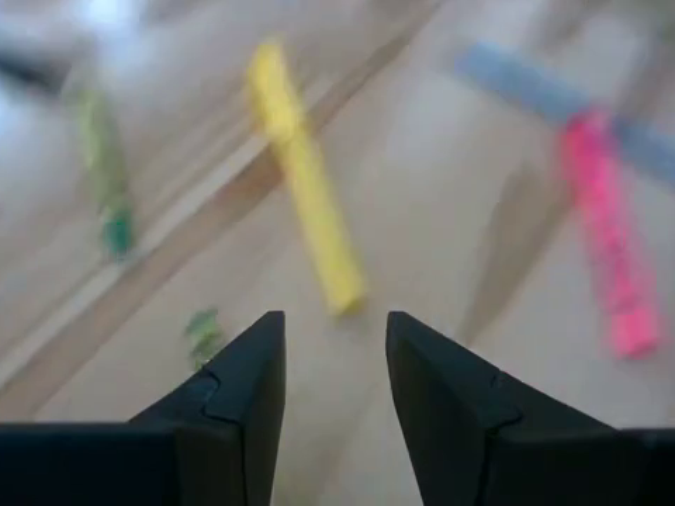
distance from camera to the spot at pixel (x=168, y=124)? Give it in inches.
7 in.

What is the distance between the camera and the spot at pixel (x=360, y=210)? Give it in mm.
188 mm.

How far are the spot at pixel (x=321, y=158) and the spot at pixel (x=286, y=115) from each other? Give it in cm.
2 cm.

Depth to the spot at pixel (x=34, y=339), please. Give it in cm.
13 cm.

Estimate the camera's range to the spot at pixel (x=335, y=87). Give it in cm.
22 cm.

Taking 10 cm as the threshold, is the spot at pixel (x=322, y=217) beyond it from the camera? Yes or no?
Yes.

